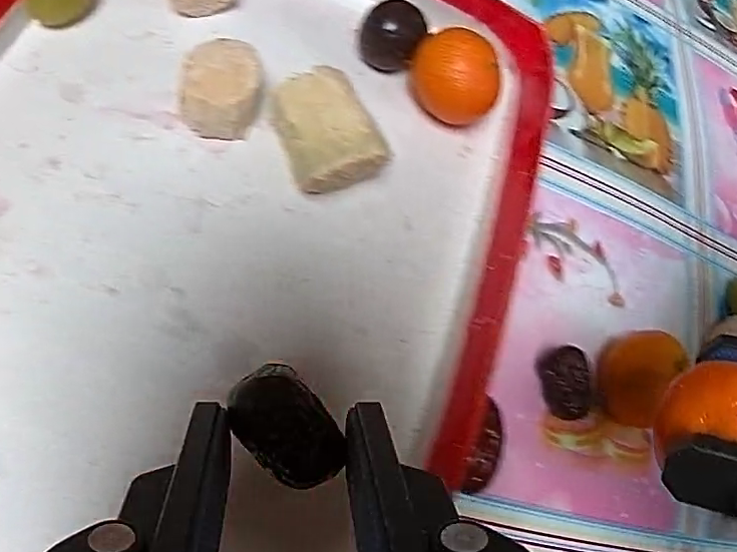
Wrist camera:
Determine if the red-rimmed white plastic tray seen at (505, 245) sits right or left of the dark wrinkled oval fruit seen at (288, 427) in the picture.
right

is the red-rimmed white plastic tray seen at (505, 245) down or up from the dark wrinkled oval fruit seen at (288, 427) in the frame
up

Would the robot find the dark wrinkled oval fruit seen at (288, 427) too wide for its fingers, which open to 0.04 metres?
no

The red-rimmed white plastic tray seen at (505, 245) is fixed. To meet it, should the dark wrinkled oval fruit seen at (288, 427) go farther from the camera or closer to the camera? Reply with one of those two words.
farther

